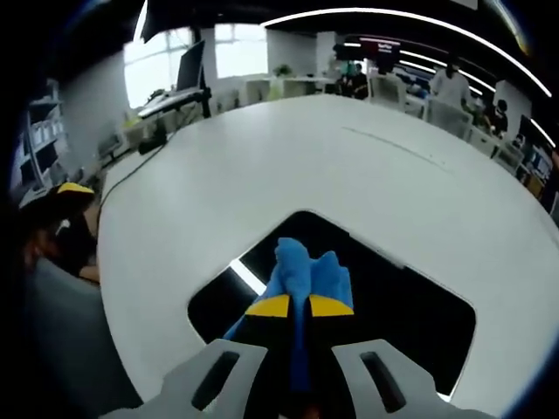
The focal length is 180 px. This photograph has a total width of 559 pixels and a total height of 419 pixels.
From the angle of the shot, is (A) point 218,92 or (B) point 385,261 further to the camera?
(A) point 218,92

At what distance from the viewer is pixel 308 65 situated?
15.436 feet

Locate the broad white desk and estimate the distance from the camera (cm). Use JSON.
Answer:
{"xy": [288, 157], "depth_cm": 29.6}

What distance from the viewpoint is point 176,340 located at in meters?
0.100

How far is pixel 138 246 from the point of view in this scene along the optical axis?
0.166 m

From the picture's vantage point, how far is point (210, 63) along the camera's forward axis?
3.233 meters

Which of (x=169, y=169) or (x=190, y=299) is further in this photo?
(x=169, y=169)

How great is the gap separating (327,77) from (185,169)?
14.745 ft

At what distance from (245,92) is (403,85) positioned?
3819 millimetres

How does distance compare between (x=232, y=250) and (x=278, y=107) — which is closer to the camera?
(x=232, y=250)

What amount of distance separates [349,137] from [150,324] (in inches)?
17.93

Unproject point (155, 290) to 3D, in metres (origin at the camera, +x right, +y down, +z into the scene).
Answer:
(-0.127, 0.073, 0.130)

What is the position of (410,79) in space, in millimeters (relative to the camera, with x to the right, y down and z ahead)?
(3732, -4095, 3583)

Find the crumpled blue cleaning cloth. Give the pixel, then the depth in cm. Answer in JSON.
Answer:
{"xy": [307, 271], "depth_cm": 11.7}

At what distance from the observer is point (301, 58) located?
4.446 m

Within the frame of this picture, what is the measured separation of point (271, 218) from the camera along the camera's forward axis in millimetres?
196

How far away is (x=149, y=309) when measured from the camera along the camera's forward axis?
4.54 inches

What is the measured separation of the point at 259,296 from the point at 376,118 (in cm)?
66.3

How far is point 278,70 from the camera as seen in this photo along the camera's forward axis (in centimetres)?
329.5
